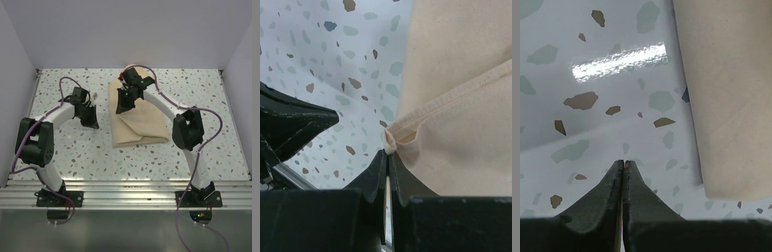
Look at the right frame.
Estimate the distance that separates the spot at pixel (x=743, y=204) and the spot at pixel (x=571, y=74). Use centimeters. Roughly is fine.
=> Looks like 25 centimeters.
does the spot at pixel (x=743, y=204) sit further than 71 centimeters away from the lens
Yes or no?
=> no
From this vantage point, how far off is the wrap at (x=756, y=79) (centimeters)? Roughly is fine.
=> Depth: 17 centimeters.
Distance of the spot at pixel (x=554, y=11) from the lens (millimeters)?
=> Close to 132 millimeters.
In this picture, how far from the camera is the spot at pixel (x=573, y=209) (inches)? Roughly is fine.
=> The depth is 3 inches.
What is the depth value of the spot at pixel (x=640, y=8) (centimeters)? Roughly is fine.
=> Maybe 15 centimeters.
